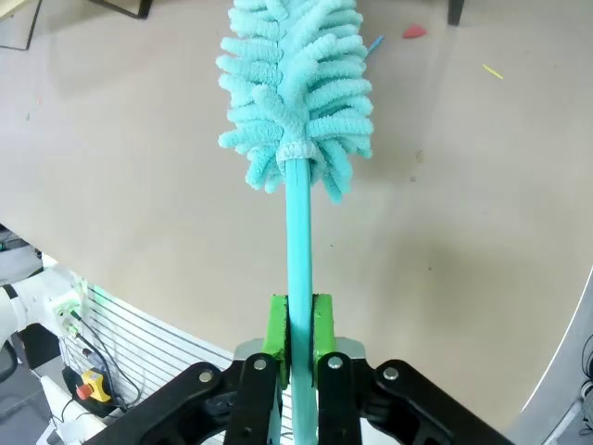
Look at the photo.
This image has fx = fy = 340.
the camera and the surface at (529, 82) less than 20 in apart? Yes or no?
yes
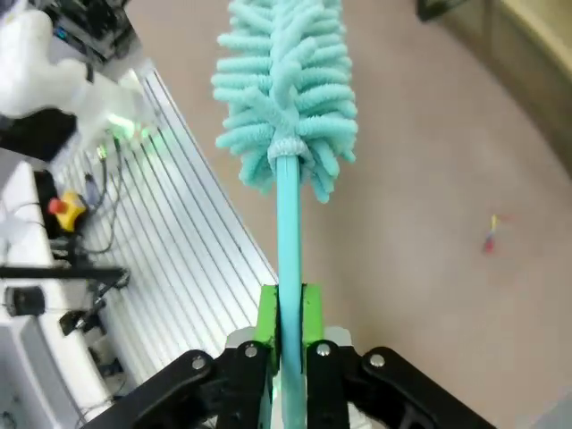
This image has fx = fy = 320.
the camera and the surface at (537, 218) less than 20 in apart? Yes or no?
yes
